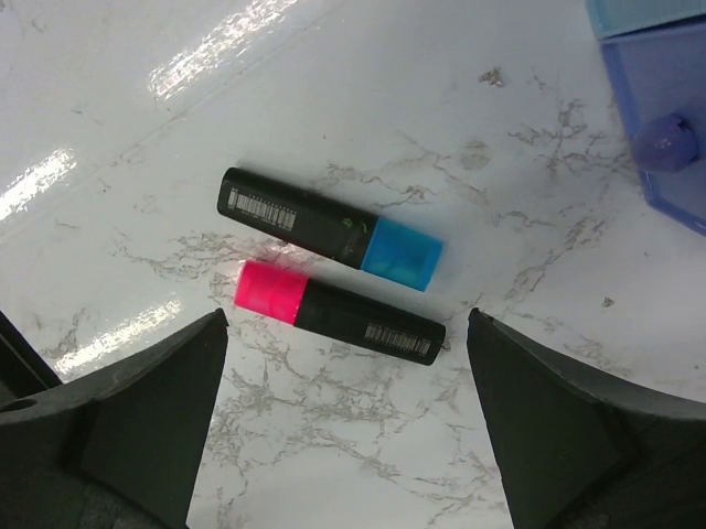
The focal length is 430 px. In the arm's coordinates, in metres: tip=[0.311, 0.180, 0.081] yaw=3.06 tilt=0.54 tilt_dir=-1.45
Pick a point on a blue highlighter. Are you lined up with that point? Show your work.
Blue highlighter: at (371, 243)
Where the gripper would land: (359, 271)
Offset right in the image ≈ 0.005 m
Offset up in the image ≈ 0.014 m
Image right, in the arm's axes = (cos(yaw), sin(yaw)) = (cos(3.06), sin(3.06)) = (-0.997, 0.082)
Image up, in the arm's axes = (-sin(yaw), cos(yaw)) = (-0.082, -0.997)
Move = offset right * image right + offset up * image up = 0.005 * (-0.997, 0.082) + 0.014 * (-0.082, -0.997) = (-0.006, -0.014) m
Target = tip + move = (0.311, 0.180) + (-0.006, -0.014) = (0.305, 0.166) m
Length of the move = sqrt((-0.006)^2 + (-0.014)^2) = 0.015 m
Lined up (within 0.02 m)? 0.015 < 0.02, so yes
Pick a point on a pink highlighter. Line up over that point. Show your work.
Pink highlighter: at (288, 297)
Where the gripper would land: (359, 271)
Offset right in the image ≈ -0.035 m
Offset up in the image ≈ -0.015 m
Image right, in the arm's axes = (cos(yaw), sin(yaw)) = (cos(3.06), sin(3.06)) = (-0.997, 0.082)
Image up, in the arm's axes = (-sin(yaw), cos(yaw)) = (-0.082, -0.997)
Move = offset right * image right + offset up * image up = -0.035 * (-0.997, 0.082) + (-0.015) * (-0.082, -0.997) = (0.036, 0.012) m
Target = tip + move = (0.311, 0.180) + (0.036, 0.012) = (0.347, 0.192) m
Length of the move = sqrt(0.036^2 + 0.012^2) = 0.038 m
Lined up before the move (within 0.02 m)? 0.038 >= 0.02, so no
